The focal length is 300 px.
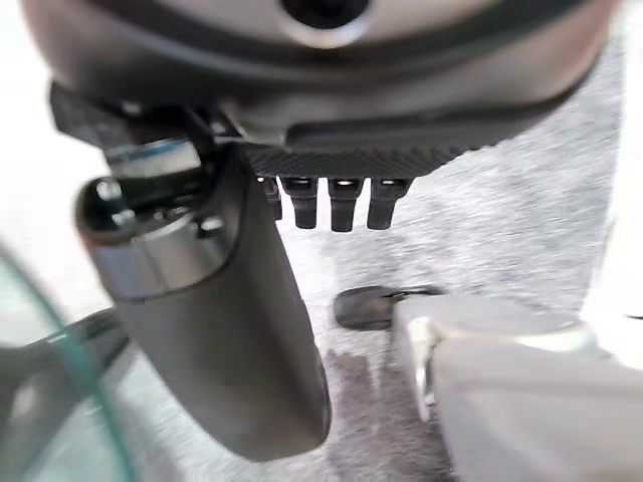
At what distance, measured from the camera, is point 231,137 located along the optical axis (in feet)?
0.199

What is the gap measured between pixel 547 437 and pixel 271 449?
0.119 m

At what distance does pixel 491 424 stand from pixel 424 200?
1.421ft

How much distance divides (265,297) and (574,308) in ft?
2.080

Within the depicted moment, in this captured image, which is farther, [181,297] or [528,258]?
[528,258]

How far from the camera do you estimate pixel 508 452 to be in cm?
13.6

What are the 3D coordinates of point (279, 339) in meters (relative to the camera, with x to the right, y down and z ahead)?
(-0.012, 0.027, 0.091)

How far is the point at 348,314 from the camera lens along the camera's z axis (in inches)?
20.15

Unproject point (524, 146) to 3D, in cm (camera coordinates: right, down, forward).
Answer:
(35.9, -18.2, 52.6)

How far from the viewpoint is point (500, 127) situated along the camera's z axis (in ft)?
0.198

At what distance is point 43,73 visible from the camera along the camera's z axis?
0.640 meters

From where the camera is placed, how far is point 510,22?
1.76 inches

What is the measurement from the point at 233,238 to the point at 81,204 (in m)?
0.030

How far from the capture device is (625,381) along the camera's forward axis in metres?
0.150

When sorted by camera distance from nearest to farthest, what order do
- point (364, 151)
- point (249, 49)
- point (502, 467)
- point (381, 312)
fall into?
point (249, 49) < point (364, 151) < point (502, 467) < point (381, 312)

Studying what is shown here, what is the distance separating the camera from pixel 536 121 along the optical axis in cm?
6.1

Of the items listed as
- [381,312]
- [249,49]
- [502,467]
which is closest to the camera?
[249,49]

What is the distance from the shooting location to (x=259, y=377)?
8.9 centimetres

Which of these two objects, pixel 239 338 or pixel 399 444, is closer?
pixel 239 338

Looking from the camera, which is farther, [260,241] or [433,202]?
[433,202]

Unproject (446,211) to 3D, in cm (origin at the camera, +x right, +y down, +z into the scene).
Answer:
(22.6, -7.0, 53.5)

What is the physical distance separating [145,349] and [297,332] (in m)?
0.045
